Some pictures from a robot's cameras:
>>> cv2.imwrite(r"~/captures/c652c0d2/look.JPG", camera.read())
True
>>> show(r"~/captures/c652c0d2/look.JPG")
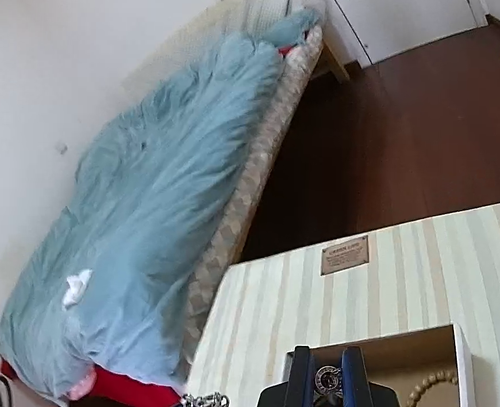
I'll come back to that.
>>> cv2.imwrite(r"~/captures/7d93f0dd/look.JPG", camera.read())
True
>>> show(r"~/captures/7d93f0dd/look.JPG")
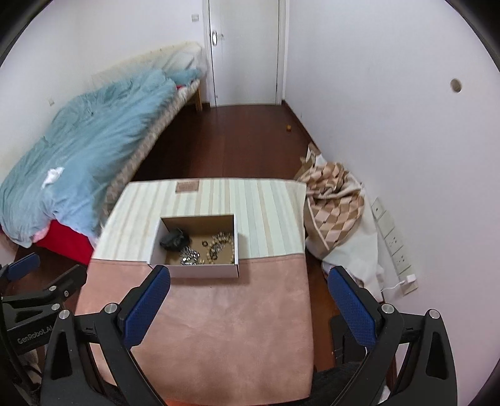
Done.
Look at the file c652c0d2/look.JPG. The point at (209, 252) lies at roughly 0.74 m from the camera.
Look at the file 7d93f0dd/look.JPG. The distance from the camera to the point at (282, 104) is 2.23 m.
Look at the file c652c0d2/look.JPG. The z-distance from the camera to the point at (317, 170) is 1.61 m.
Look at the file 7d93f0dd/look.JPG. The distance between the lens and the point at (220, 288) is 0.38 m.
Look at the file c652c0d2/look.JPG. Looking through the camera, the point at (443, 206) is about 1.00 m away.
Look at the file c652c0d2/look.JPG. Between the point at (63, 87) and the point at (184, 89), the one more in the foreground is the point at (184, 89).
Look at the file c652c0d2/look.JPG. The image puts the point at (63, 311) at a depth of 0.65 m.
